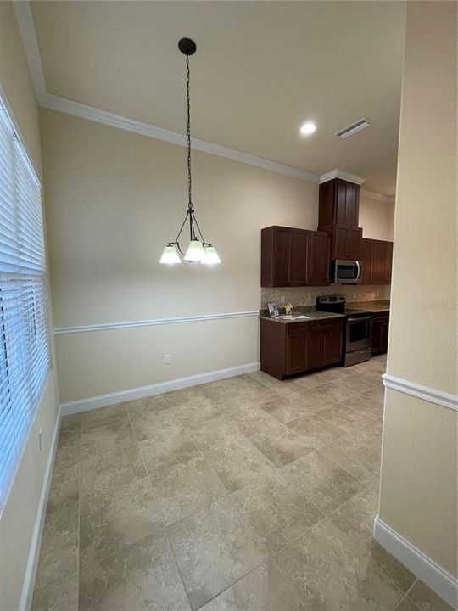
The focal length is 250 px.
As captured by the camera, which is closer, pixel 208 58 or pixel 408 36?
pixel 408 36

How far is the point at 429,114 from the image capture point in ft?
3.72

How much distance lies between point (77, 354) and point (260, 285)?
264 cm

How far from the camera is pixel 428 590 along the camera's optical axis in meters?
1.21

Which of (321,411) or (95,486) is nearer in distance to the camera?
(95,486)

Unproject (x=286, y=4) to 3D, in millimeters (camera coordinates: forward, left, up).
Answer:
(1664, -377, 1979)

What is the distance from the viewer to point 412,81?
3.87 feet

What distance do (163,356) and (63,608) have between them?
227cm

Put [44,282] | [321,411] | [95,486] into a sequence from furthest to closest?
1. [321,411]
2. [44,282]
3. [95,486]

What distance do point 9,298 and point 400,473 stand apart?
2.20 meters

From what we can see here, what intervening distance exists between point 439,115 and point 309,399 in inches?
112

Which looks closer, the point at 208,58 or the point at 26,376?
the point at 26,376

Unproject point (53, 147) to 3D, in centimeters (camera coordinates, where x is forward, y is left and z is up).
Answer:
(256, 178, 160)

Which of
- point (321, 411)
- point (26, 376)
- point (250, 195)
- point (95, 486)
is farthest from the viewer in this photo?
point (250, 195)

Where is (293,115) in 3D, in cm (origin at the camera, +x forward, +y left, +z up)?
(279, -72, 209)

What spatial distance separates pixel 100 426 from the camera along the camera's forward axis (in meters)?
2.59

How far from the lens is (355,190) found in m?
4.55

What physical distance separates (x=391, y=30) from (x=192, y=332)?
3.33 meters

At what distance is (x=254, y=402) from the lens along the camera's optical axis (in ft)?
10.0

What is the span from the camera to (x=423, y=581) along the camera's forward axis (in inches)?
48.6

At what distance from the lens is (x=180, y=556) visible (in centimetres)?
138

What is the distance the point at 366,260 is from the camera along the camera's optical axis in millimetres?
4836

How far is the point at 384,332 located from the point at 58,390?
5224 millimetres
